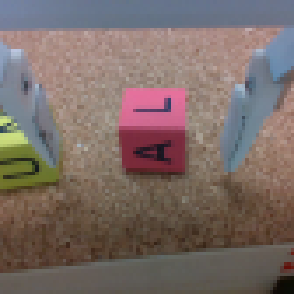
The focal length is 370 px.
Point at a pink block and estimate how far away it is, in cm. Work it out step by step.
Location: (152, 120)
Edges: (152, 89), (152, 169)
Span in pixels = 169 - 89 = 80 px
Physical span: about 4.5 cm
Depth = focal length * physical span / span in pixels = 370 * 4.5 / 80 = 20.8 cm
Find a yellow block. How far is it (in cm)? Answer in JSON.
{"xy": [19, 166], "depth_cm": 19.9}
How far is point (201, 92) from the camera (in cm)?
25.9
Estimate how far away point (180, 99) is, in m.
0.202
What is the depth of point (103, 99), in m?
0.260
